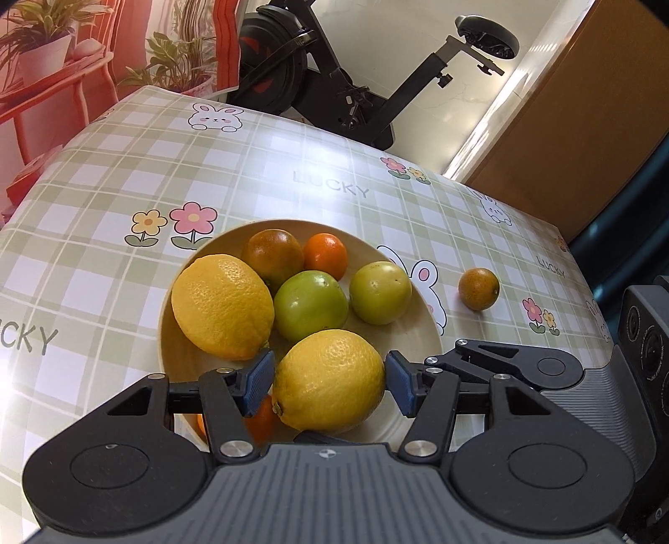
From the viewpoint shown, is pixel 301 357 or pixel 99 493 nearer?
pixel 99 493

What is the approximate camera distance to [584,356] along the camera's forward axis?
33.7cm

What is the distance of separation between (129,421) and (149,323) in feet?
0.448

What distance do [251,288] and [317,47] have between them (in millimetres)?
1038

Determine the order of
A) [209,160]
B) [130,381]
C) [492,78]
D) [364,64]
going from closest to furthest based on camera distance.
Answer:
1. [130,381]
2. [209,160]
3. [492,78]
4. [364,64]

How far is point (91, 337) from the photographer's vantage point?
0.516ft

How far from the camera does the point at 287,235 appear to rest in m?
0.208

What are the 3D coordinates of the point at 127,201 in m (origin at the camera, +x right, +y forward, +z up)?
(-0.175, 0.224, 0.071)

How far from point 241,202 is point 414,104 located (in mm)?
1113

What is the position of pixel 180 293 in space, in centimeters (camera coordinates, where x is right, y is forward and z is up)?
(-7.9, 15.4, -0.6)

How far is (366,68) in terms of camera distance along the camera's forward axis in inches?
41.75

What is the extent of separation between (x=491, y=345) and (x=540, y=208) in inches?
24.95

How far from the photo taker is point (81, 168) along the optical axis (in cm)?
22.3

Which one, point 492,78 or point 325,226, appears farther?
point 492,78

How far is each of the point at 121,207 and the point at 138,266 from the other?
0.066m

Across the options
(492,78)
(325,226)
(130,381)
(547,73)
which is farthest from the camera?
(492,78)

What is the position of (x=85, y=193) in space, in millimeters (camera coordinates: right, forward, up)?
(-219, 211, 81)

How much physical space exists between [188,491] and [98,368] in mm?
158

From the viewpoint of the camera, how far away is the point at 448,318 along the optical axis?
0.918ft

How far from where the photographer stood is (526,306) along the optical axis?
346 millimetres

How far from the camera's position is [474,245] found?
374 millimetres

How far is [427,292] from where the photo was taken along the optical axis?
290 millimetres
